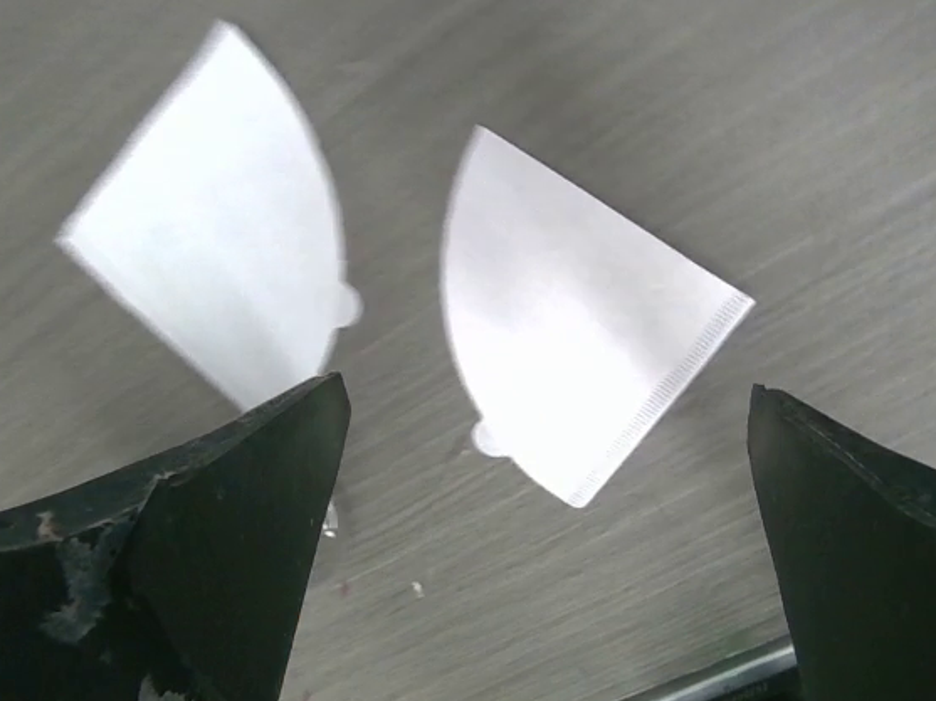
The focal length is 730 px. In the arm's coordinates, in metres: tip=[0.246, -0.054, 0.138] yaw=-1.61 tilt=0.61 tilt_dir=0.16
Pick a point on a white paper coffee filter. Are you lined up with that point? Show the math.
White paper coffee filter: pixel (590, 320)
Spot straight below the gripper: (596, 265)
Gap right in the image ≈ -0.002 m
Gap up in the image ≈ -0.022 m
Image right, in the arm's axes = (cos(yaw), sin(yaw)) = (cos(-1.61), sin(-1.61)) = (-0.039, -0.999)
Image up, in the arm's axes = (-sin(yaw), cos(yaw)) = (0.999, -0.039)
Move = gap right × image right + gap up × image up = -0.002 × (-0.039, -0.999) + (-0.022) × (0.999, -0.039) = (-0.022, 0.003) m
Goal = tip + move = (0.246, -0.054) + (-0.022, 0.003) = (0.224, -0.051) m
Distance to move = √((-0.022)² + 0.003²) = 0.022 m
Lined up (within 0.02 m)? 0.022 ≥ 0.02, so no
